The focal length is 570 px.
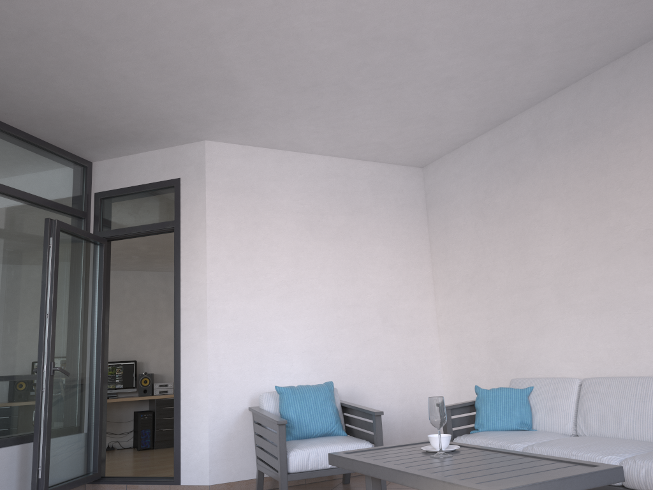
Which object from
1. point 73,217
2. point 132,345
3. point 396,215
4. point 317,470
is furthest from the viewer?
point 132,345

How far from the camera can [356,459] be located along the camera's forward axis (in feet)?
9.27

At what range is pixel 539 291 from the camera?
4442mm

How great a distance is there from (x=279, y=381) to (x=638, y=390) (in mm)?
2637

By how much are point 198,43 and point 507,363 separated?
3.43 meters

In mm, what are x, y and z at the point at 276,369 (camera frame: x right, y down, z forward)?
(-420, 1040, 4740)

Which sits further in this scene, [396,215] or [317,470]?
[396,215]

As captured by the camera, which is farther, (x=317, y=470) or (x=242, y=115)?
(x=242, y=115)

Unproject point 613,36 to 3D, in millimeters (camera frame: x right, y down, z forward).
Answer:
(1843, -1340, 3629)

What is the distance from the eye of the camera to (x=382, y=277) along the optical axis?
5.40 metres

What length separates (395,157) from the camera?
5.57 meters

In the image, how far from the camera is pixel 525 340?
4545 mm

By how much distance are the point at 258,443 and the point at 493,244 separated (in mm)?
2560

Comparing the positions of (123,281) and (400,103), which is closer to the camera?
(400,103)

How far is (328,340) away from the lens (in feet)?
16.4

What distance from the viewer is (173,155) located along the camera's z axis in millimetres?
4969

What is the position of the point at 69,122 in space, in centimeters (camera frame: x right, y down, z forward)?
(-200, -96, 440)

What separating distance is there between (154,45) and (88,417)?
2.99 m

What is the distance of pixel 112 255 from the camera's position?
7.85m

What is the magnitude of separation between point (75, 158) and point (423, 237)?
336cm

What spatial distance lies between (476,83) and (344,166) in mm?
1675

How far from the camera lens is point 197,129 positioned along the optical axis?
15.3 ft

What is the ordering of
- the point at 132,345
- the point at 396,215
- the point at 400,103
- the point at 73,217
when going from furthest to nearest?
the point at 132,345
the point at 396,215
the point at 73,217
the point at 400,103
